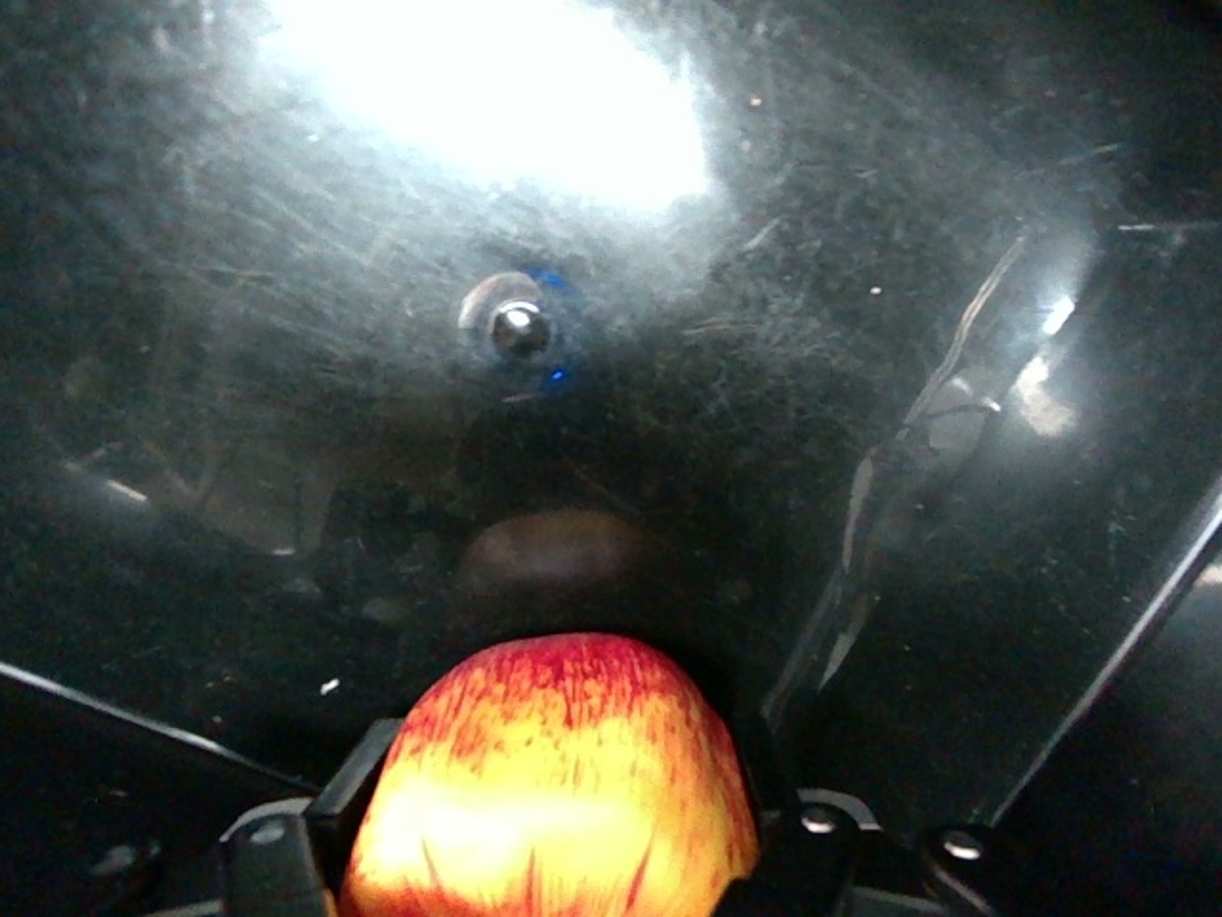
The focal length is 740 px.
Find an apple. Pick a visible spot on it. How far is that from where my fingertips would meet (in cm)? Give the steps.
Where the fingertips would meet: pixel (570, 746), depth ≈ 16.4 cm
Apple: pixel (562, 778), depth ≈ 11.4 cm
Forward = object depth − fingertip depth = 11.4 − 16.4 = -5.0 cm
Right of the fingertips ≈ 0.2 cm
Down from the fingertips ≈ -1.4 cm
Straight-line distance = √(forward² + right² + down²) = √((-5.0)² + 0.2² + (-1.4)²) = 5.2 cm
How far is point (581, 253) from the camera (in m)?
0.132
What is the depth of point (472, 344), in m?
0.136
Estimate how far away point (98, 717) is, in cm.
15.4
